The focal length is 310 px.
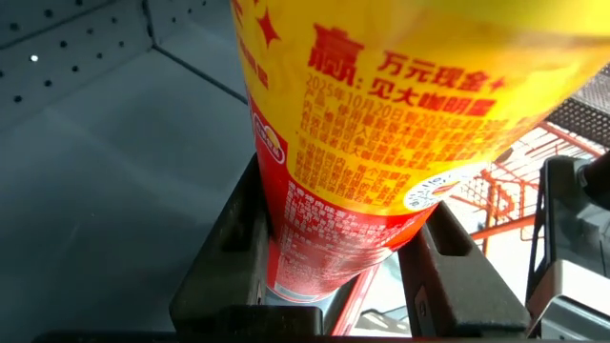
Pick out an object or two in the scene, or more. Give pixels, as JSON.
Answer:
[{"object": "can", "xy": [382, 124]}]

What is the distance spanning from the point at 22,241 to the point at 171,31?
23.8 cm

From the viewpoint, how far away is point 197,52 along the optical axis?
335 millimetres

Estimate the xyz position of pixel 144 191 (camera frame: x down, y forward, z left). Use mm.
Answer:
(13, 238, 119)

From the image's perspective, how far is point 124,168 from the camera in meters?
0.24

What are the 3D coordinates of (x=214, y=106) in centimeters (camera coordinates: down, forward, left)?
(-6.5, 30.1, 8.4)

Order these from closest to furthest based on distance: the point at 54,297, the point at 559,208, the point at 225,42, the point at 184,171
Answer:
the point at 54,297 → the point at 184,171 → the point at 225,42 → the point at 559,208

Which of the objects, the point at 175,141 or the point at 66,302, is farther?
the point at 175,141

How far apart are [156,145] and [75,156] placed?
57 millimetres

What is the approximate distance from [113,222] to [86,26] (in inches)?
6.44

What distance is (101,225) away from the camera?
8.56 inches

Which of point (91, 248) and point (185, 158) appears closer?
point (91, 248)

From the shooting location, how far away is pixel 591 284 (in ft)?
1.47

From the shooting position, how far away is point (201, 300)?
6.2cm

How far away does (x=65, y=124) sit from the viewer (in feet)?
0.83

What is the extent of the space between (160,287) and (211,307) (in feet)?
0.56

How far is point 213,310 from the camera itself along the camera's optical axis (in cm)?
6.1

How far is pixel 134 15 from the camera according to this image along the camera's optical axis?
0.29 meters
